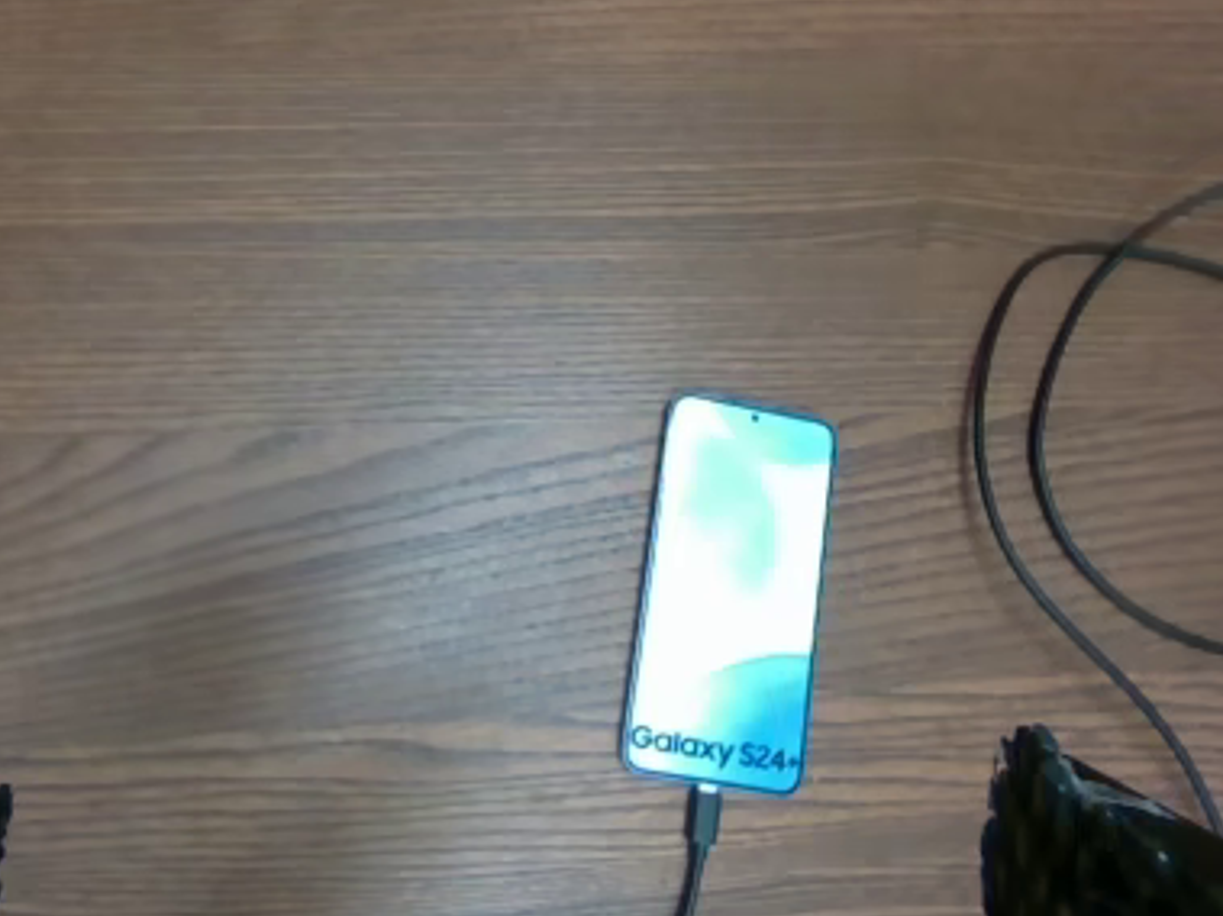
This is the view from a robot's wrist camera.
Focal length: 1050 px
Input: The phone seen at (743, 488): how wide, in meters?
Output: approx. 0.076 meters
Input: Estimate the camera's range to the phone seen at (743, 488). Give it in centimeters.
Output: approx. 44.6 centimeters
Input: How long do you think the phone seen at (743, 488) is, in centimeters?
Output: approx. 15.7 centimeters
